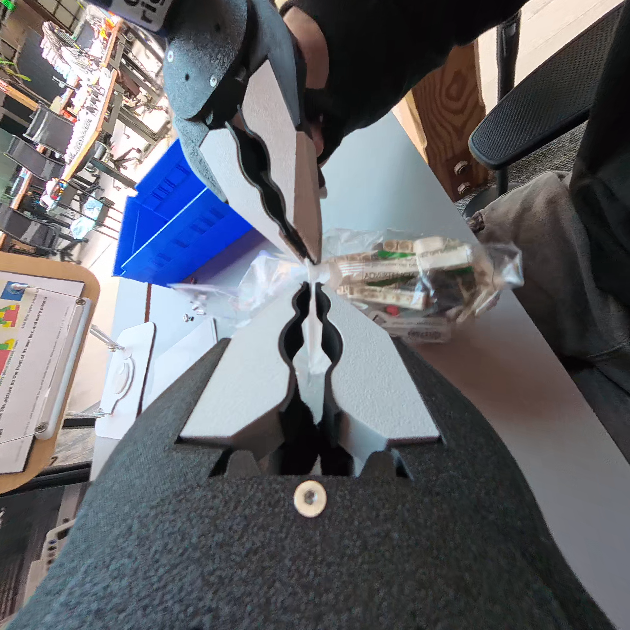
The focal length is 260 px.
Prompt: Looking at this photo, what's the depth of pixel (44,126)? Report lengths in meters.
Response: 2.99m

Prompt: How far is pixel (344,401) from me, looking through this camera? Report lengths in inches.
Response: 3in

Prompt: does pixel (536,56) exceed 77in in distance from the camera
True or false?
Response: False

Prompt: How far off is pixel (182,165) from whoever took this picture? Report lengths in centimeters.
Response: 52cm

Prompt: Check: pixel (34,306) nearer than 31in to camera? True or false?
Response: True

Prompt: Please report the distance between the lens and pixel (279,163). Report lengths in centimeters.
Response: 14cm

